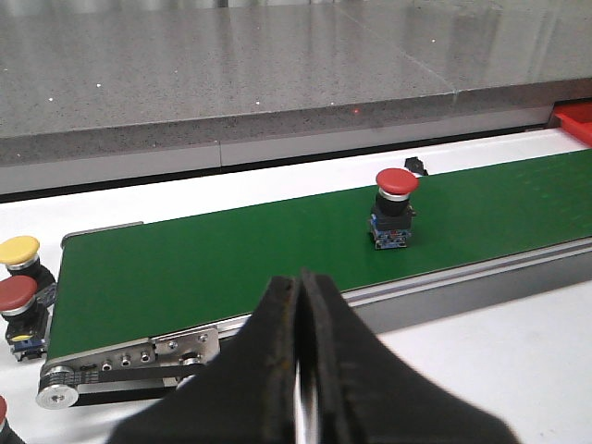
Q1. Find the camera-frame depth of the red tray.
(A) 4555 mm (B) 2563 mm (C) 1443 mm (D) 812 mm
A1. (D)

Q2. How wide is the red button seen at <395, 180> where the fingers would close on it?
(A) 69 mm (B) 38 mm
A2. (B)

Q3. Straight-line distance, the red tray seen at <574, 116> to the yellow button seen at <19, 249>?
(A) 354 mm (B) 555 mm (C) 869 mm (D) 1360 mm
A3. (C)

